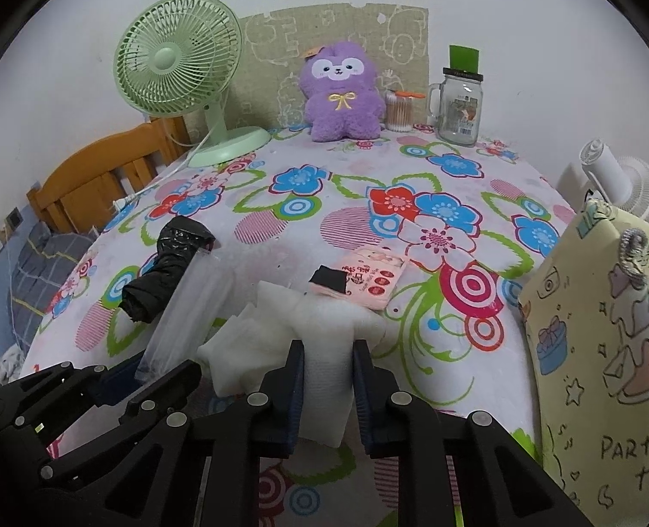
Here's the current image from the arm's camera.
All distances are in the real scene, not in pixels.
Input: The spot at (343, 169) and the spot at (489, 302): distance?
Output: 24.0cm
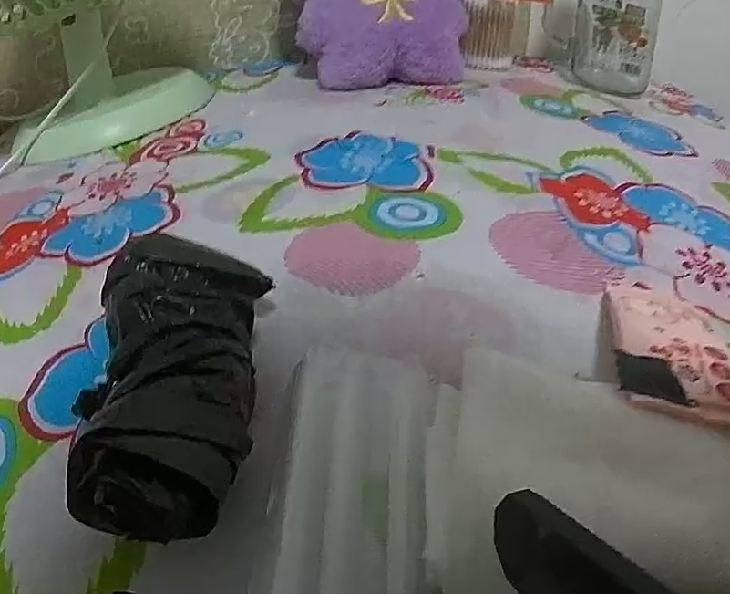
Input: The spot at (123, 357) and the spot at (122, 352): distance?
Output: 0.2cm
